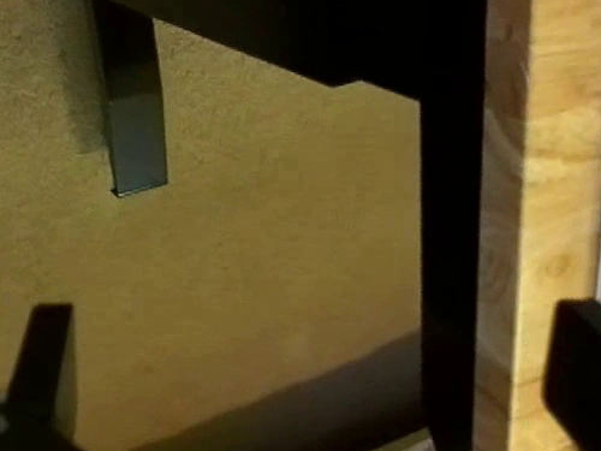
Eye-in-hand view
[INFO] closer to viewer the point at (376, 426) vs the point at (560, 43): The point at (560, 43).
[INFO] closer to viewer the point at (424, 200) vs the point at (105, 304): The point at (424, 200).
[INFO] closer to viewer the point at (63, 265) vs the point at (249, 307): The point at (63, 265).
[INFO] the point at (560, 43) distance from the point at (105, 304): 1.0 m.
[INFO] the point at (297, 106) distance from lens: 1.3 m.
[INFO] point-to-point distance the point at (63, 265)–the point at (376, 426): 0.7 m.
